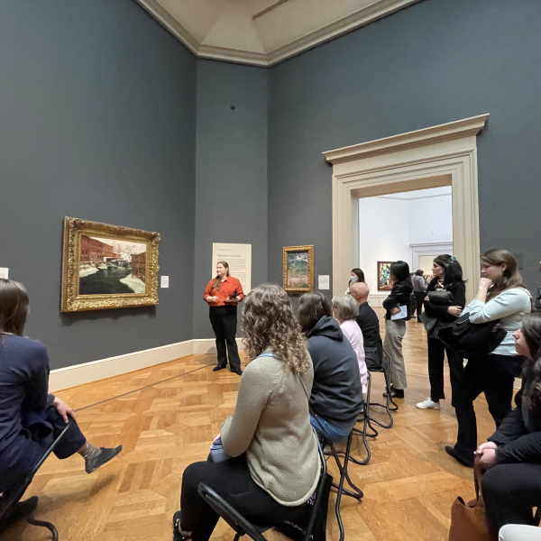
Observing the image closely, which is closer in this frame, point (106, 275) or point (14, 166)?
point (14, 166)

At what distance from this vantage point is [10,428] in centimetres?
144

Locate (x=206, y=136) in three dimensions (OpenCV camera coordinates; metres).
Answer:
(-1.31, -2.73, 6.46)

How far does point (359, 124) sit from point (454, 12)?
2.06 m

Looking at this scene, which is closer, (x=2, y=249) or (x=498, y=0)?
(x=2, y=249)

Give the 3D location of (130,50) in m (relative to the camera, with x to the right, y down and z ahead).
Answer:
(-2.25, -3.53, 5.09)

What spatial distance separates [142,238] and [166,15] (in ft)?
13.1

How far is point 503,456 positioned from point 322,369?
0.91 meters

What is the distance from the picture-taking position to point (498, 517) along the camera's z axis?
4.25 feet

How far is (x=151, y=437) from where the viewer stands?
2814mm

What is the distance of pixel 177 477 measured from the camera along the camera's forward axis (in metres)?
2.24

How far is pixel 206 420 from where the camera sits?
125 inches

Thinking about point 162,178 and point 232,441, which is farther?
point 162,178

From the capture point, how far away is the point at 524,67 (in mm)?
4406

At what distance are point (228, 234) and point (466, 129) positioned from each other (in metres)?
4.36

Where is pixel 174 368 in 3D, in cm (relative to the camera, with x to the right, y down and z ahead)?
(-158, 161, 520)

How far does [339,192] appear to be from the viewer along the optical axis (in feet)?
19.2

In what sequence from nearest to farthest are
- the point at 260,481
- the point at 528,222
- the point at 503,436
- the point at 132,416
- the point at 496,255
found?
the point at 260,481 < the point at 503,436 < the point at 496,255 < the point at 132,416 < the point at 528,222

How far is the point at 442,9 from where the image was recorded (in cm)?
505

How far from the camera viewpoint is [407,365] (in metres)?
5.32

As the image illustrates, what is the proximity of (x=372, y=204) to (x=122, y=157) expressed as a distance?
1260cm

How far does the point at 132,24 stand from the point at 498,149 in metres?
5.95

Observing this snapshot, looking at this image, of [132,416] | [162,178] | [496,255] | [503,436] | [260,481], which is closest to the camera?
[260,481]
